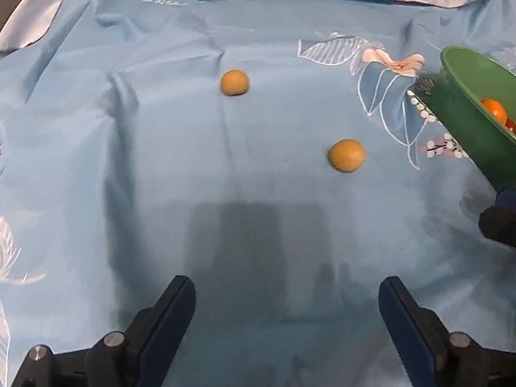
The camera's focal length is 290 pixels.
If the two vertical halves of the frame changed places, would the small round tan fruit at (346, 155) be found to the left of the centre line?

Yes.

Which half of the photo, right or left, would you crop off to get rid of the small round tan fruit at (346, 155)?

Right.

